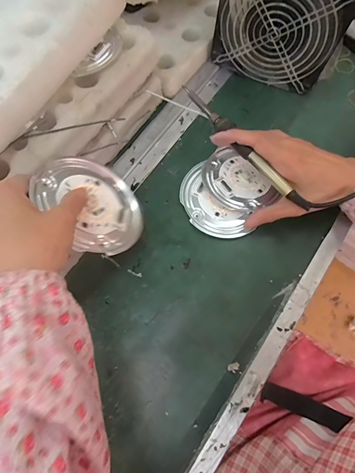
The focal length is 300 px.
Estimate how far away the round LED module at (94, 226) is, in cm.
29.2
